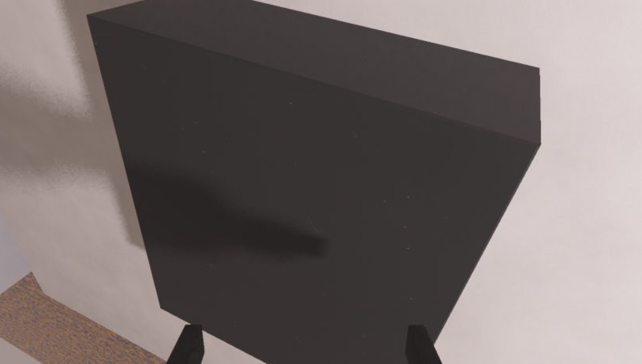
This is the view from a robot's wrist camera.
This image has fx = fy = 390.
distance the box @ (310,171) and the surface at (23,104)
A: 325 mm
B: 642 mm
=> A
Who's farther from the camera here, the surface at (11,45) or the box @ (310,171)?
A: the surface at (11,45)
B: the box @ (310,171)
=> A
Estimate the camera's range to the surface at (614,120).
A: 352 mm
B: 163 mm
C: 75 mm
D: 760 mm
=> B
Which of the two, the surface at (91,135) or the surface at (491,15), is further from the camera?
A: the surface at (491,15)
B: the surface at (91,135)
=> B
Which lies at the greater depth: the surface at (526,252) or the surface at (540,0)?
A: the surface at (526,252)
B: the surface at (540,0)
=> A
How far away does the surface at (23,104) sit from the point where this was shot?
A: 341 mm
B: 938 mm
C: 566 mm
D: 206 mm
=> A
